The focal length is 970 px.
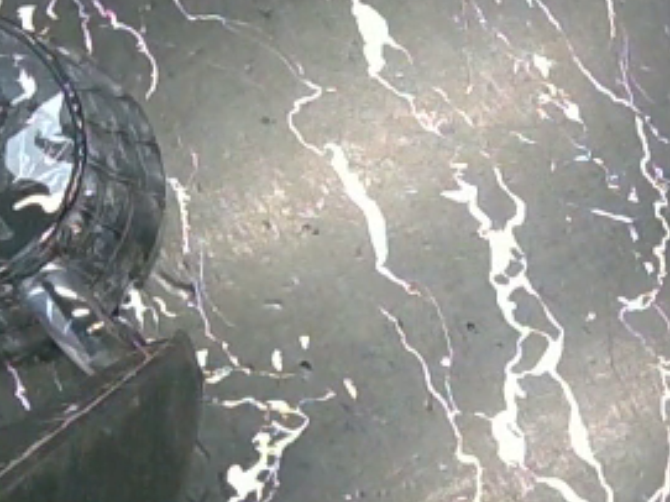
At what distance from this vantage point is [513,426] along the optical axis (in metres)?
0.365

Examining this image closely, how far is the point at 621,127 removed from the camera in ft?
1.254

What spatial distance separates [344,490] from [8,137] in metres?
0.172

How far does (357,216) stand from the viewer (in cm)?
36.6

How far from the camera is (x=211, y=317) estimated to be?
356 millimetres

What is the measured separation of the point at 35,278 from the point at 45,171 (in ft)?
0.295

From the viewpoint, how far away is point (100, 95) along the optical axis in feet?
1.050

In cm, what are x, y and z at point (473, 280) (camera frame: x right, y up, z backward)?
(5.3, -1.1, -36.9)

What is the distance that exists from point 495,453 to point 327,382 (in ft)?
0.228

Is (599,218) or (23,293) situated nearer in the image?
(23,293)

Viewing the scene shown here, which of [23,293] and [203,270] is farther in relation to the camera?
[203,270]

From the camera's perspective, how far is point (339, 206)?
1.198ft

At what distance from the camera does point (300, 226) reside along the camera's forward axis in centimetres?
36.3

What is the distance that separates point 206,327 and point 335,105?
95 mm

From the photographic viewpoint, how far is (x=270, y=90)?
0.366 metres

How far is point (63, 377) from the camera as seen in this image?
0.348m

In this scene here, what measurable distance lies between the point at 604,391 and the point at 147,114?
201mm

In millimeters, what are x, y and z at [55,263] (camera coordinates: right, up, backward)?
(-74, -3, -273)

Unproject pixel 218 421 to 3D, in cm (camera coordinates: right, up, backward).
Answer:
(-4.0, -6.1, -35.2)

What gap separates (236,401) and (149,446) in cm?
22.4

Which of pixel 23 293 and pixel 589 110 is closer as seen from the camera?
pixel 23 293

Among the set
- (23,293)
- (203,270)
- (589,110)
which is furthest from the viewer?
(589,110)

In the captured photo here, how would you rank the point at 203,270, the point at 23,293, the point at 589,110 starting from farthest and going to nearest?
the point at 589,110 > the point at 203,270 > the point at 23,293
